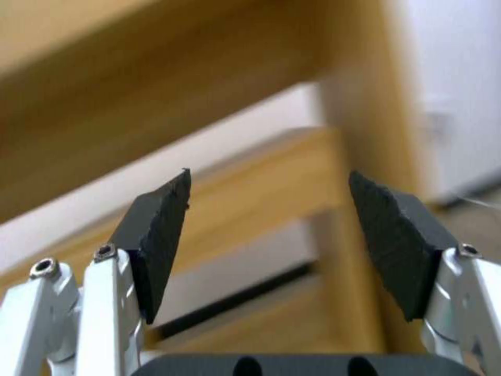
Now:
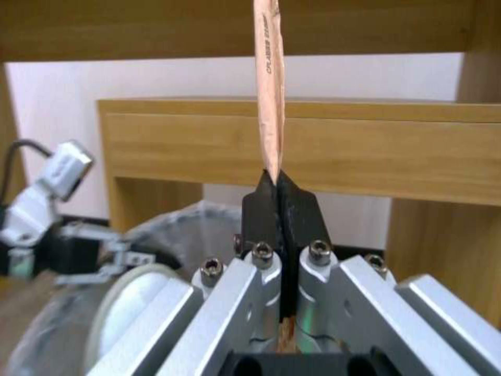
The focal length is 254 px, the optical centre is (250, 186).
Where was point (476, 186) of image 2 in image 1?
[307, 203]
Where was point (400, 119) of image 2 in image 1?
[239, 183]
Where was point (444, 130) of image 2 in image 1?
[271, 175]
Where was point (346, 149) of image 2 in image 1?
[208, 223]
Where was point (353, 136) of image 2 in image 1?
[209, 211]
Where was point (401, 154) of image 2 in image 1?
[248, 207]
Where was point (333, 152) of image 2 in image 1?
[199, 229]
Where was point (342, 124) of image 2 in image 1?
[198, 206]
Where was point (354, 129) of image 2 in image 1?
[209, 205]
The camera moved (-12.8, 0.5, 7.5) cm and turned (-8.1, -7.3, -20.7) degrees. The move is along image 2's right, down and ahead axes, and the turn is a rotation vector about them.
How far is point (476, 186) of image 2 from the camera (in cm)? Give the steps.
In image 1: (307, 203)
Lens distortion: small
Without the rotation = (307, 203) rotated by (8.1, 7.3, 20.7) degrees = (337, 193)
Shift in x = 337 − 476 = -139 px
Pixels from centre = 337 − 250 = 87 px
Depth = (focal length × move right − pixels from centre × move ahead) / shift = (254 × (-12.8) − 87 × 7.5) / (-139) = (-3251.2 − 652.5) / (-139) = -3903.7 / (-139) = 28.1 cm
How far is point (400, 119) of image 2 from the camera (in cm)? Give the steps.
In image 1: (239, 183)
Lens distortion: small, but non-square pixels can throw off triangulation
Estimated depth ≈ 28.1 cm
